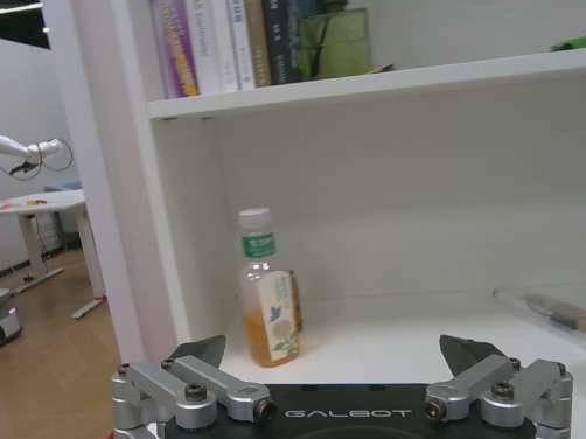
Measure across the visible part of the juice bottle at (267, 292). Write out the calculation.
Actual size ≈ 20.5 cm
Edges: (256, 208), (278, 365)
Size in pixels = sqrt((278 - 256)^2 + (365 - 208)^2) = 159 px
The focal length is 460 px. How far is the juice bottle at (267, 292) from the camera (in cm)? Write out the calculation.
Depth = focal length * actual size / size in pixels = 460 * 20.5 / 159 = 59.3 cm
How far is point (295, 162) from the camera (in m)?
0.75
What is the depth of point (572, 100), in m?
0.68
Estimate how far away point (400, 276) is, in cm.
78.2
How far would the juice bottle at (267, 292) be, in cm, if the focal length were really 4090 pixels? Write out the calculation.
Depth = focal length * actual size / size in pixels = 4090 * 20.5 / 159 = 527.3 cm
